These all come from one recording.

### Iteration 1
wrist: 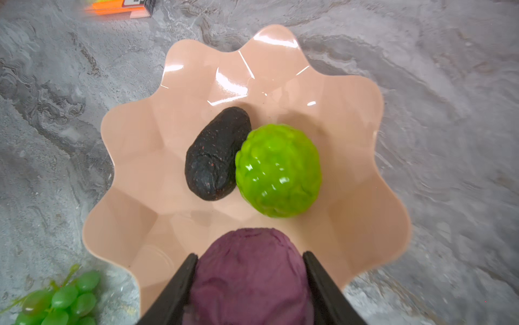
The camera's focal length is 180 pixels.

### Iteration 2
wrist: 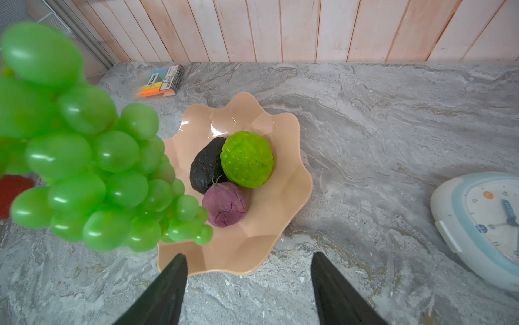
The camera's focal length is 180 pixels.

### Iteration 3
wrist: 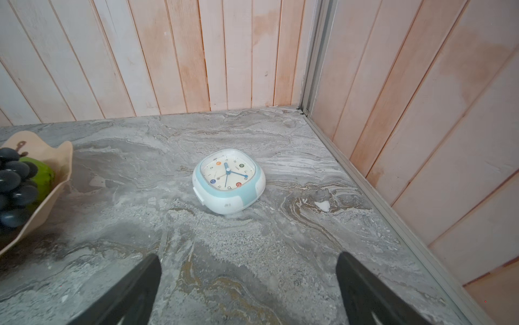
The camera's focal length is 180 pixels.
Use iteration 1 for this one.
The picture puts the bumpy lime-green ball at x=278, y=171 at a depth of 0.132 m.
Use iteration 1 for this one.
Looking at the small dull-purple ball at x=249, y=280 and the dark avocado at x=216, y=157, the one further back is the dark avocado.
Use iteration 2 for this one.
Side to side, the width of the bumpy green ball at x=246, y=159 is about 0.074 m.
